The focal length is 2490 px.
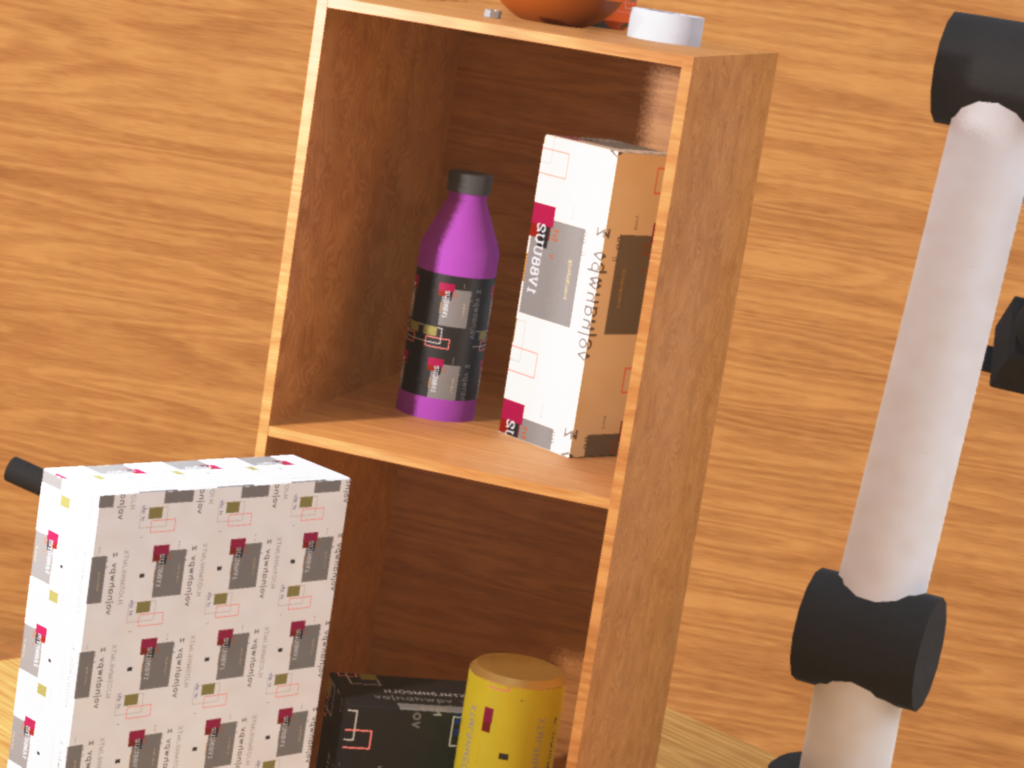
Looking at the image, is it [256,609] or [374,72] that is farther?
[374,72]

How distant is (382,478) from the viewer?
184.7 cm

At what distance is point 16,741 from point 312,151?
1.337 feet

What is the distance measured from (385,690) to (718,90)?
1.578 feet

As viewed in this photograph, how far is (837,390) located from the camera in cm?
419.4

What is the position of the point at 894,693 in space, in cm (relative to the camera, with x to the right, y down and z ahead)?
(27.6, 22.3, 179.2)

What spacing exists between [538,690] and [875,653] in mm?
281

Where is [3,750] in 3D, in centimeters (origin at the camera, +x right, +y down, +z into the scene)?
(-35.4, 25.5, 173.3)

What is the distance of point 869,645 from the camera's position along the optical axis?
178.7cm

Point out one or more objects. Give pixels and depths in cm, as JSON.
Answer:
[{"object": "bottle", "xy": [451, 305], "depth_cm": 166.5}]

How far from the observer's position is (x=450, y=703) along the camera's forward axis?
1722 mm

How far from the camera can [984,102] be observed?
5.992ft

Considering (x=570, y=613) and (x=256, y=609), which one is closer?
(x=256, y=609)

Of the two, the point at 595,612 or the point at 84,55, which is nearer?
the point at 595,612

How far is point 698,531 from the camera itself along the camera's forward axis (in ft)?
13.977

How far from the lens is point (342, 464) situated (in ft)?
5.731

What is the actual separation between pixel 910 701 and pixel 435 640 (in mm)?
361

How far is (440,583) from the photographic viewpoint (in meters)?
1.884
